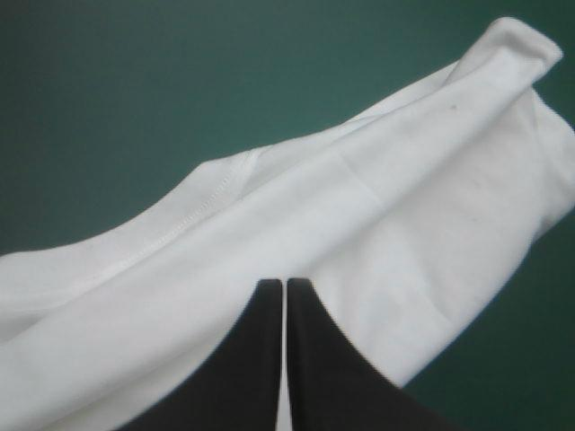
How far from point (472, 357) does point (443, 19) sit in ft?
0.849

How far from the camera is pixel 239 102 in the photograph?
0.933 feet

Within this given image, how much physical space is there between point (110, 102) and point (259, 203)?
10.5 cm

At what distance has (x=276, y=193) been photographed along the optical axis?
258mm

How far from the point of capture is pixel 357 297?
24.9 cm

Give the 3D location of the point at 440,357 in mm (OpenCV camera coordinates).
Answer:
(92, 97, 263)

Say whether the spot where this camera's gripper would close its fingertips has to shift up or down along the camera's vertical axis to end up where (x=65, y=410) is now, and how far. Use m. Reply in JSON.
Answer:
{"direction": "down", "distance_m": 0.066}

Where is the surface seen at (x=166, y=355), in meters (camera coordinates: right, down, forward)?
(-0.058, 0.080, 0.220)

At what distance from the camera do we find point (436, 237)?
0.897ft

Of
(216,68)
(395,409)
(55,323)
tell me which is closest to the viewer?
(395,409)

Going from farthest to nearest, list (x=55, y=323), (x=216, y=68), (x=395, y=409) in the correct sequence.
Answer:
1. (x=216, y=68)
2. (x=55, y=323)
3. (x=395, y=409)

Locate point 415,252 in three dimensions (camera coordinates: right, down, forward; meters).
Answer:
(0.079, 0.036, 0.269)

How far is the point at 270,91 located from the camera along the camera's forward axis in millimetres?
294

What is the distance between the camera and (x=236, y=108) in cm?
28.3

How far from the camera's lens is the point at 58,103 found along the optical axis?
0.253m

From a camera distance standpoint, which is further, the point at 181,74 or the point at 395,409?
the point at 181,74

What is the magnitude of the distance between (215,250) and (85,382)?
8.6 cm

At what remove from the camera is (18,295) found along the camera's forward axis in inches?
8.34

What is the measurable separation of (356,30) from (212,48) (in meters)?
0.112

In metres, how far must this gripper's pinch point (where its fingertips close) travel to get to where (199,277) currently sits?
0.126

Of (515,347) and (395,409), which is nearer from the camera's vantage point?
(395,409)

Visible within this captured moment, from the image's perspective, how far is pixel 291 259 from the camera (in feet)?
0.810

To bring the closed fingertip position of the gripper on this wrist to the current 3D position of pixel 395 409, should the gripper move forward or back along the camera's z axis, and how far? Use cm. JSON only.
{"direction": "back", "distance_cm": 5.7}

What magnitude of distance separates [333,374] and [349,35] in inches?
11.77

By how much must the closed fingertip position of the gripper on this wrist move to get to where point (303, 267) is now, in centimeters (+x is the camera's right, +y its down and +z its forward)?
(0.9, 1.0, 12.8)

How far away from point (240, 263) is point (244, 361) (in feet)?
0.548

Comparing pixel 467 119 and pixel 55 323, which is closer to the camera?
pixel 55 323
